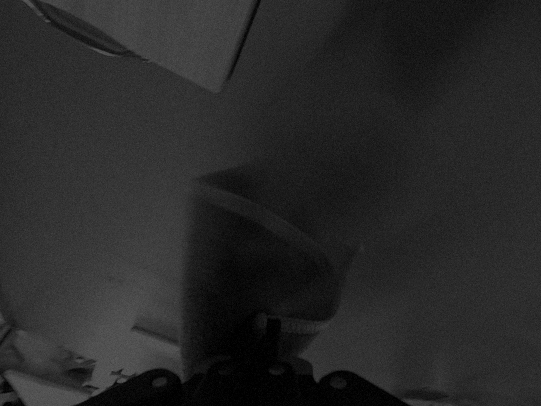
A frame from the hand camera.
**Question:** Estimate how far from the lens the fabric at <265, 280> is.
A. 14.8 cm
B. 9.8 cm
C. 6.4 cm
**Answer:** A

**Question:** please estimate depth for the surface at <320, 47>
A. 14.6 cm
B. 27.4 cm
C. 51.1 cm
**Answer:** B

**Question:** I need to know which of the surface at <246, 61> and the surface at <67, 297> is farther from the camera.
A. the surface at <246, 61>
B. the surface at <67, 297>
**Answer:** B

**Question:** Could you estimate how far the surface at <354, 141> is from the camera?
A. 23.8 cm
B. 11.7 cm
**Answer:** A

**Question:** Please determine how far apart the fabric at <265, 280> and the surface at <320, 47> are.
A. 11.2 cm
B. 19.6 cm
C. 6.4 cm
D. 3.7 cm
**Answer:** B

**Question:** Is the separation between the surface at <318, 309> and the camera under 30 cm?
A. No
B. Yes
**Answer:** B

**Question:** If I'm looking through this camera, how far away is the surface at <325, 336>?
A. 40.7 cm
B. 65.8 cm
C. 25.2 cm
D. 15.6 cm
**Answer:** B

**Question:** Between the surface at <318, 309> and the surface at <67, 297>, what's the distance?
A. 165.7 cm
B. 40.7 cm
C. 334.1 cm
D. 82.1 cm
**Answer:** D

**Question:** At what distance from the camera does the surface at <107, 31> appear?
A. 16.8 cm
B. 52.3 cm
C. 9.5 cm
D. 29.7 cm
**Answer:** D

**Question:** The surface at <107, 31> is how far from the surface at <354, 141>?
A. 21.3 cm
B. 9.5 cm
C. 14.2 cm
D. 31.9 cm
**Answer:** A

